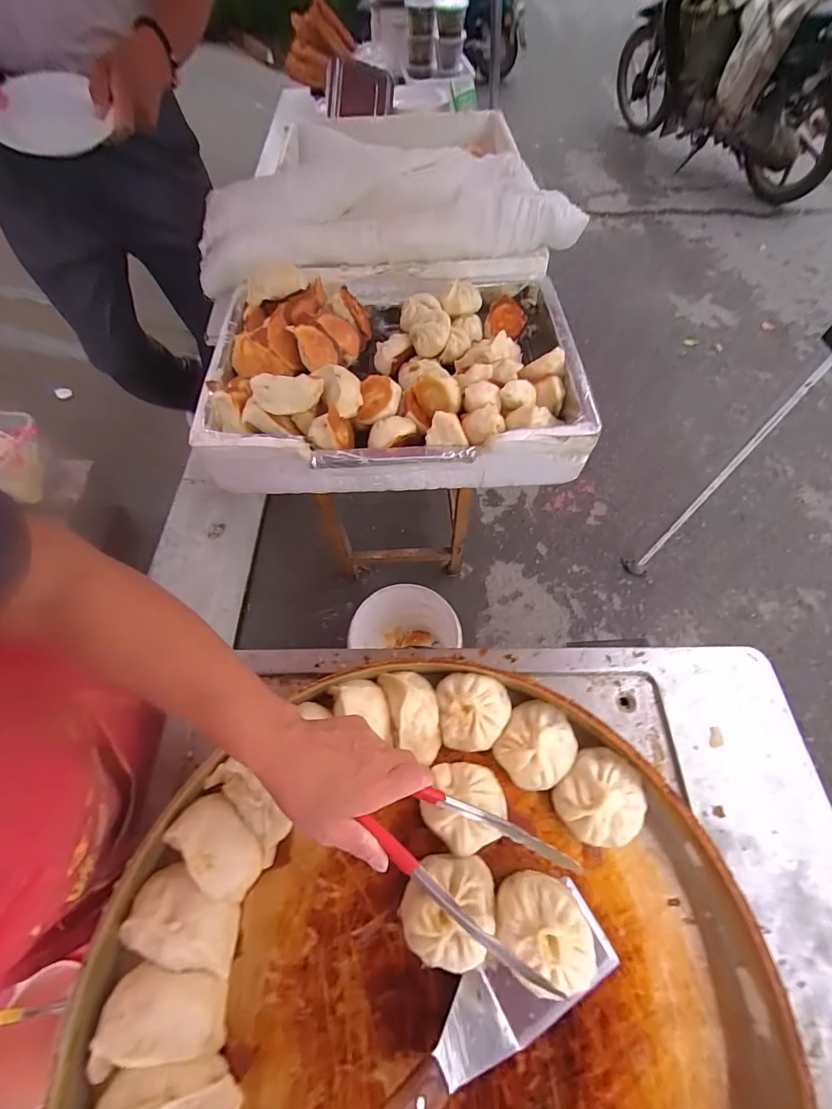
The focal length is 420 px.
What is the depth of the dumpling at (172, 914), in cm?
37.3
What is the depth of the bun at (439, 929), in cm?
37.4
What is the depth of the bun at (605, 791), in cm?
41.2
